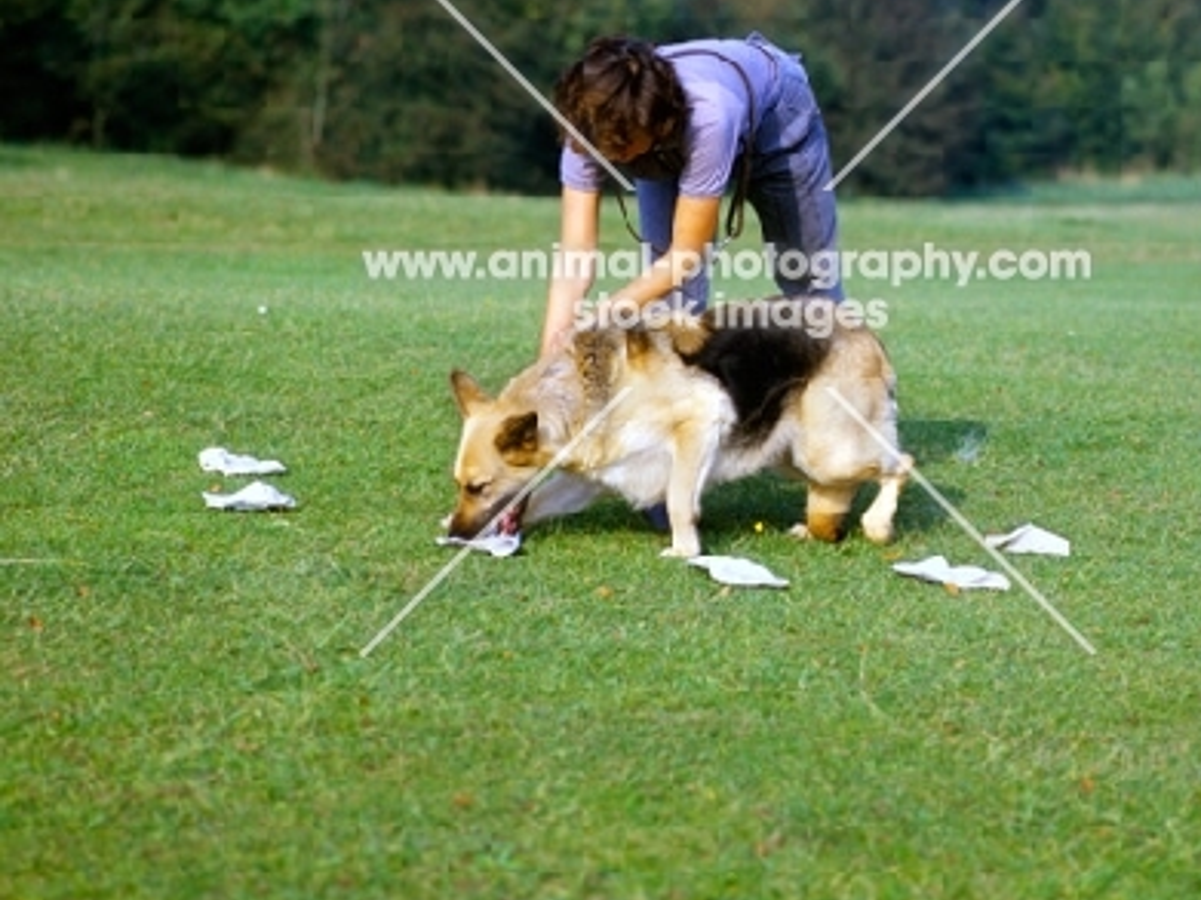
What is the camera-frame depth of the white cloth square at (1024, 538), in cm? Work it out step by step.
Edge pixels: (986, 539), (1070, 543)
Physical size parallel to the image plane ≈ 34.7 cm
Apparent size = √((1070 − 986)² + (543 − 539)²) = 84 px
Focal length ≈ 2270 px
Distance from the camera = focal length × physical size ÷ apparent size = 2270 × 34.7 ÷ 84 = 937.7 cm
